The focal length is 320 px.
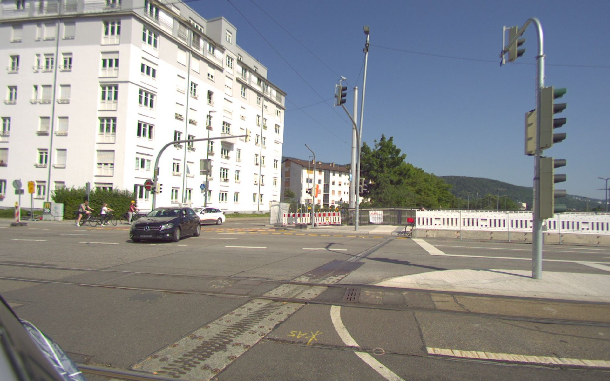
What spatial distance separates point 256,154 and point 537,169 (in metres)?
41.6

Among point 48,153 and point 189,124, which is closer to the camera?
point 48,153

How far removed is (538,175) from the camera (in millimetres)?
6214

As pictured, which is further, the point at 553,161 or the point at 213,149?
the point at 213,149

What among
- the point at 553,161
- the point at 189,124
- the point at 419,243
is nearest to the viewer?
the point at 553,161

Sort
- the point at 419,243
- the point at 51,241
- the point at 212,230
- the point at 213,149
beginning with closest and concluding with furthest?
the point at 51,241
the point at 419,243
the point at 212,230
the point at 213,149

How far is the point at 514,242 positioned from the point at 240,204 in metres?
32.9

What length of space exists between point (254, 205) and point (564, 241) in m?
36.5

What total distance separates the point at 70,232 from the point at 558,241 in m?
25.8

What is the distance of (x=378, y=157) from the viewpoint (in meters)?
43.6

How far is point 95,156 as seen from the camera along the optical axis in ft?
90.8

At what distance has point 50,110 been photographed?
28.5 meters

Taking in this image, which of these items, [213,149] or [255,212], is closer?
[213,149]

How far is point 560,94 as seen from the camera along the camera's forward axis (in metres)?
6.01

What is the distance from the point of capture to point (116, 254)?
9.50 metres

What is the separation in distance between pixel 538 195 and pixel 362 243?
8832mm

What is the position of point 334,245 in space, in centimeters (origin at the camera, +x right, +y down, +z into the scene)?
(146, 231, 1337)

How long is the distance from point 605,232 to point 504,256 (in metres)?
7.83

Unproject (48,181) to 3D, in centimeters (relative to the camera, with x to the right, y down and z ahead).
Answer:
(-2233, -66, 2812)

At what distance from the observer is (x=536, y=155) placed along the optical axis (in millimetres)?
6385

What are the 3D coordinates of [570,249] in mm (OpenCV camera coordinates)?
(11977, 2582, 14058)

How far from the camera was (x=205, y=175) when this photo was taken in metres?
30.4

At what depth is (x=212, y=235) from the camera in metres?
17.8
